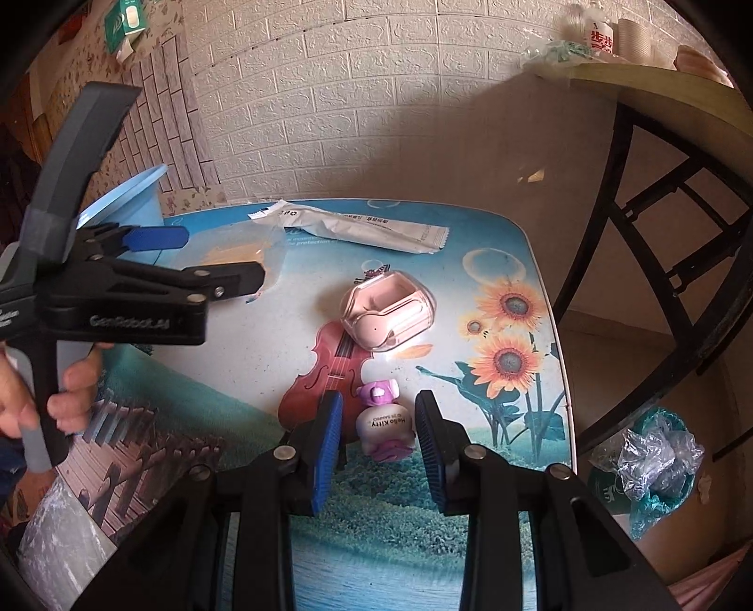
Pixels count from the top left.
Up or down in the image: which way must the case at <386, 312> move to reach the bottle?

Down

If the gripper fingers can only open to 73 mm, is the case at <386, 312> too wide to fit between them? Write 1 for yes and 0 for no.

0

